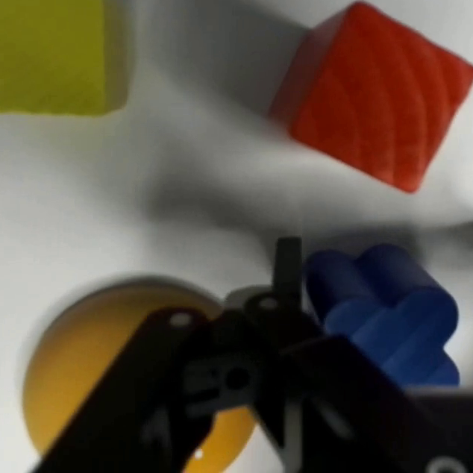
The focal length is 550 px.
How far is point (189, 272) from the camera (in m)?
0.165
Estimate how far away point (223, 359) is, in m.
0.113
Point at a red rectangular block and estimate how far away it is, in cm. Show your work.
Pixel: (377, 86)
Edges: (337, 159), (406, 26)
Span in pixels = √((406 − 337)² + (159 − 26)²) = 150 px
True span ≈ 2.8 cm
Distance = focal length × true span / span in pixels = 550 × 2.8 / 150 = 10.3 cm
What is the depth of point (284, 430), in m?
0.106
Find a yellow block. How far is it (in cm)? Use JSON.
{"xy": [42, 22], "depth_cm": 11.8}
